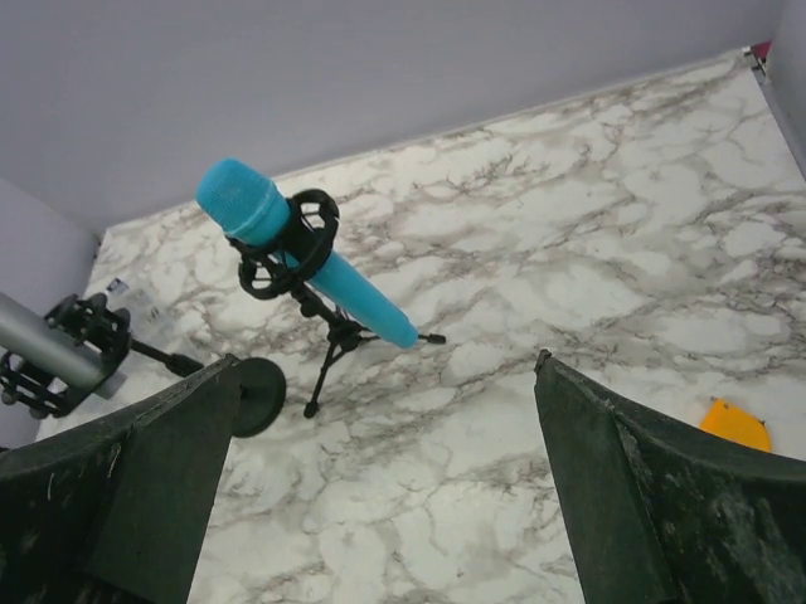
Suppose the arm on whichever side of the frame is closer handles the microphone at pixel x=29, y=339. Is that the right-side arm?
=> no
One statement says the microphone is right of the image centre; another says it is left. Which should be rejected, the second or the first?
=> the first
